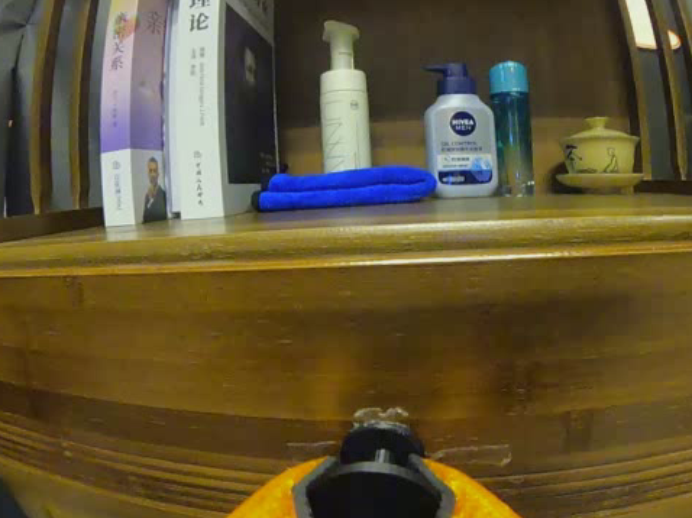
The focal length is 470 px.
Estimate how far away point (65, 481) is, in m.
0.180
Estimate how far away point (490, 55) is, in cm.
47.3
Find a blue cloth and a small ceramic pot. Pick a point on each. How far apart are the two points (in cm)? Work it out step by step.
Blue cloth: at (395, 184), depth ≈ 35.5 cm
Small ceramic pot: at (601, 151), depth ≈ 39.1 cm
Gap across the image ≈ 19.7 cm
Depth gap = 39.1 - 35.5 = 3.6 cm
Distance = √(gap across the image² + depth gap²) = √(19.7² + 3.6²) = 20.0 cm
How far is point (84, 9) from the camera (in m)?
0.288
